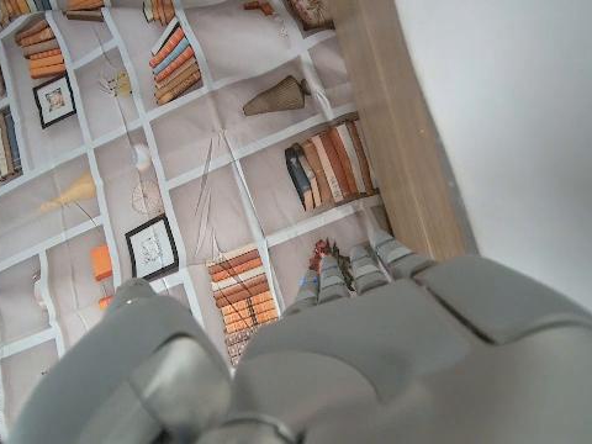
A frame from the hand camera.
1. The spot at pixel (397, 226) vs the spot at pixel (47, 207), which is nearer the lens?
the spot at pixel (397, 226)
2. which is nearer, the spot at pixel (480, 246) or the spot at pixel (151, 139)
the spot at pixel (480, 246)
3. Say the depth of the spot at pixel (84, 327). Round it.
roughly 55 centimetres
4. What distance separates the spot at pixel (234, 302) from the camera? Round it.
roughly 51 centimetres
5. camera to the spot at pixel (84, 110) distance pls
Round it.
roughly 63 centimetres
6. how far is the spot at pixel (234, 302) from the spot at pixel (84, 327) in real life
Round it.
roughly 32 centimetres
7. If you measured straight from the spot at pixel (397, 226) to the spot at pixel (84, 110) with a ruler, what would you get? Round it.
roughly 72 centimetres
